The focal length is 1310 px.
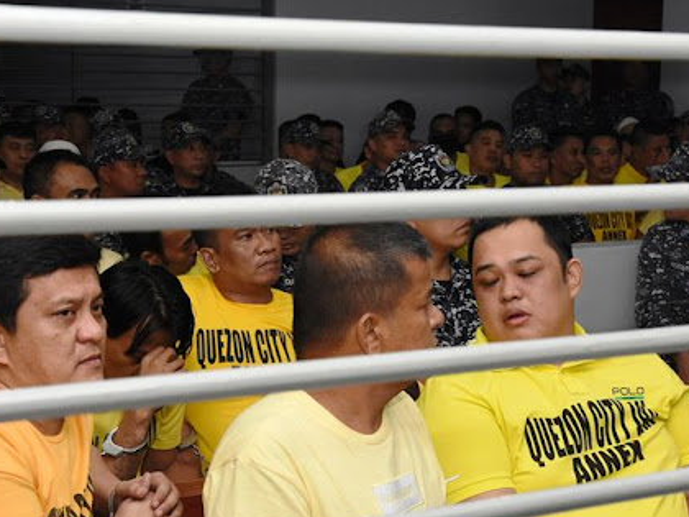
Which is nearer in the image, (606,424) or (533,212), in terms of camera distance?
(533,212)

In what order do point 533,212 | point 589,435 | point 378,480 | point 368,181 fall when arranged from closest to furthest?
point 533,212
point 378,480
point 589,435
point 368,181

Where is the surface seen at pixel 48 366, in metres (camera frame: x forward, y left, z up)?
(2.31, 0.52, -0.19)

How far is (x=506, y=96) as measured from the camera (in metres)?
12.4

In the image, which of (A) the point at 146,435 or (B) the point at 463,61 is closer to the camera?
(A) the point at 146,435

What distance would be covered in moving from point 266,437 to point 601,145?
272 inches

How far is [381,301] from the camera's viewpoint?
2284 mm

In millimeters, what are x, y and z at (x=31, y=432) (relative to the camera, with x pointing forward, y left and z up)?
(2176, 514, -287)

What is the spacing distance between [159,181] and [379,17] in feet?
18.4

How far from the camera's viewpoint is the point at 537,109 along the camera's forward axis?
38.3ft

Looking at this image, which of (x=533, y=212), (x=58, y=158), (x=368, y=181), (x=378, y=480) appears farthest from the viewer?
(x=368, y=181)

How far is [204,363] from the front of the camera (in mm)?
4028

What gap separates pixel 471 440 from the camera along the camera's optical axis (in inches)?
99.5

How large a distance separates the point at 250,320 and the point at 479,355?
301cm

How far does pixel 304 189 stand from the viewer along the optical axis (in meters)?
4.92

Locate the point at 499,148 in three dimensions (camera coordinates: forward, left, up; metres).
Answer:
(8.91, -1.05, 0.75)

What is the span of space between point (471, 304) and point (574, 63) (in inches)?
317

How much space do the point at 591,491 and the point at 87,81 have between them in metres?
10.0

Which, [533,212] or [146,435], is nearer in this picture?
[533,212]

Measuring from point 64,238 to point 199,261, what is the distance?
2.63 metres

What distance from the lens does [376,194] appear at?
1.14 m

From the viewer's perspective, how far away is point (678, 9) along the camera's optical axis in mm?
12724

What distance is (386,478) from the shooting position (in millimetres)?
2175
